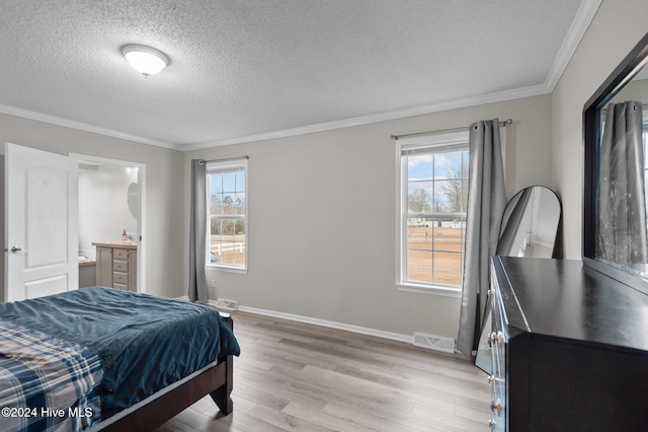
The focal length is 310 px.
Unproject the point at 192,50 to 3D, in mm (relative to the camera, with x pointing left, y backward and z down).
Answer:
(894, -2117, -1129)

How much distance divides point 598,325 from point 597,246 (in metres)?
1.02

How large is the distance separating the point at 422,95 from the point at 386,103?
365 millimetres

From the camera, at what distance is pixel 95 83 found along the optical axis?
8.63 ft

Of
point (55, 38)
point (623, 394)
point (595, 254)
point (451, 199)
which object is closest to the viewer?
point (623, 394)

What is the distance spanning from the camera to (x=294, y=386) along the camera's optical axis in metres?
2.44

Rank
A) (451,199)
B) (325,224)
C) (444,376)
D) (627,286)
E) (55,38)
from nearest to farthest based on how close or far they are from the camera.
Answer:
(627,286)
(55,38)
(444,376)
(451,199)
(325,224)

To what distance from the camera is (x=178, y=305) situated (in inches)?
89.7

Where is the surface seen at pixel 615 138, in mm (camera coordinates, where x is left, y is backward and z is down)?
(-1174, -1252, -312)

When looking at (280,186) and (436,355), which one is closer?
(436,355)

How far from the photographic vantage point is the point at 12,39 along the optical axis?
1.96 metres

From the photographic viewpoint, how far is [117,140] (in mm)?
4164

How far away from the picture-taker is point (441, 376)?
261 cm

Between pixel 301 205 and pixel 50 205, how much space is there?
2.71 m

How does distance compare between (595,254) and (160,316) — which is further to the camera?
(160,316)

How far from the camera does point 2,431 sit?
112 cm

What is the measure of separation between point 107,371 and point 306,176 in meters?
2.85

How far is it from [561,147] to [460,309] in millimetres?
1676

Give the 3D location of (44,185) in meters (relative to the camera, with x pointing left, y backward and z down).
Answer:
(2.93, -3.25, -0.32)

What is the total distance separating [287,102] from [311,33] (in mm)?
1199

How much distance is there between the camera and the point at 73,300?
2.38 meters

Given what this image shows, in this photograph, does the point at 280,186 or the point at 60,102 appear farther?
the point at 280,186

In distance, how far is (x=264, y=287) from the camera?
167 inches
